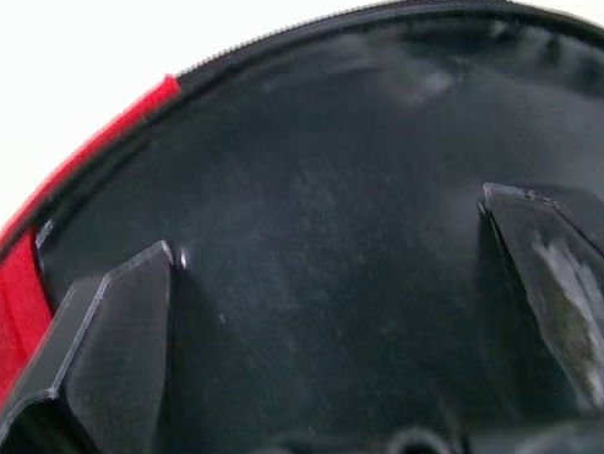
**Question:** Report the depth difference of point (418, 362) with respect to point (593, 355). Answer in inches. Digits only.
**Answer:** 1.0

**Question:** Find the real distance, not the image one, between point (347, 174) and point (593, 355). Answer in inches. Digits only.
**Answer:** 2.3

**Question:** Tell which is farther away: point (430, 227) or point (88, 296).
**Answer:** point (430, 227)

**Question:** How much distance separates the camera from point (457, 156)? Answer in inches. Digits only.
**Answer:** 4.3

**Question:** Give me the range from the camera to point (341, 422). Answer in inches. Digits only.
**Answer:** 3.6

**Question:** For this image, determine the depth of point (347, 174). Answer in inches. Digits only.
**Answer:** 4.3

**Question:** Measure how far point (430, 227) and point (457, 156) are from each other. Answer in inches. Digits only.
**Answer:** 0.7

